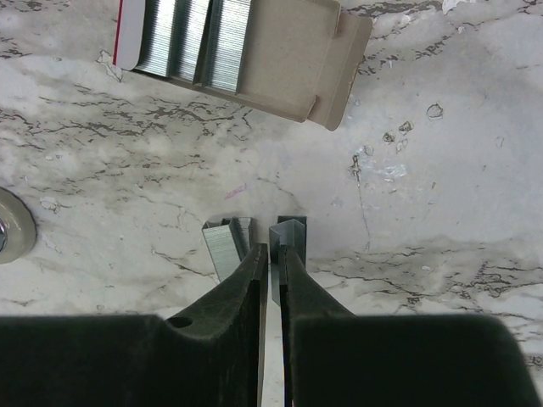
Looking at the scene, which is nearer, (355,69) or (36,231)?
(355,69)

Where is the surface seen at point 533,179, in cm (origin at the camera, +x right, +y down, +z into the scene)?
(10.5, -1.0, 14.1)

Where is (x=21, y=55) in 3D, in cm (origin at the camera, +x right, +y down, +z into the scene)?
(-9.3, -5.5, 14.1)

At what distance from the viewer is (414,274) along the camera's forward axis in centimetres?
16.3

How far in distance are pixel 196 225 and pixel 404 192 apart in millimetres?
89

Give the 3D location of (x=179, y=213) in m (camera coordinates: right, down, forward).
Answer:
(-0.039, 0.004, 0.161)

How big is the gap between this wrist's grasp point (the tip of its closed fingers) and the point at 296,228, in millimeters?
15

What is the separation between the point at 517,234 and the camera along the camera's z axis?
0.15 meters

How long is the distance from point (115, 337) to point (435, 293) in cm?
16.3

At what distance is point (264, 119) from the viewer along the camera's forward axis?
0.14m

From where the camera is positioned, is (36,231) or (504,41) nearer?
(504,41)

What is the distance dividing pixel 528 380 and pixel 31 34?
0.562 feet

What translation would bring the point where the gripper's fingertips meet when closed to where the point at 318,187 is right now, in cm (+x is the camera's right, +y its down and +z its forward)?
(1.7, -2.6, 0.2)

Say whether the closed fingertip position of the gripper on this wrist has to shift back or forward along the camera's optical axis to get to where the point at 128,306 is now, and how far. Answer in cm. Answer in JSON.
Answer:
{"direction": "forward", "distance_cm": 3.4}

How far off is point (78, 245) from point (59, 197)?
2.4 cm

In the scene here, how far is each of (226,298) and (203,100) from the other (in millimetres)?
82

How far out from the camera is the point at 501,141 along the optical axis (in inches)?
5.39

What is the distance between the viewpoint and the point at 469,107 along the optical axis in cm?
13.3

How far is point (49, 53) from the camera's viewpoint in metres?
0.14

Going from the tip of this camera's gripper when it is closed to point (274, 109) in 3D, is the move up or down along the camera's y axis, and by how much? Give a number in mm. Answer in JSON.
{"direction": "up", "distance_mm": 55}

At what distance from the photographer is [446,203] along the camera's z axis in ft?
0.49

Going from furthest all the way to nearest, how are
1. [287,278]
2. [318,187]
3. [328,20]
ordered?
[318,187]
[328,20]
[287,278]

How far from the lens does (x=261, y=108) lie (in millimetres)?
135

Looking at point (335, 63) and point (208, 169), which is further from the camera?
point (208, 169)

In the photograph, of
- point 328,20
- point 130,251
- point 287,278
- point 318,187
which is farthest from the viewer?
point 130,251

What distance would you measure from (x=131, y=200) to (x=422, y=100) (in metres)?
0.12

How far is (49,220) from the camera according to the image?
0.17m
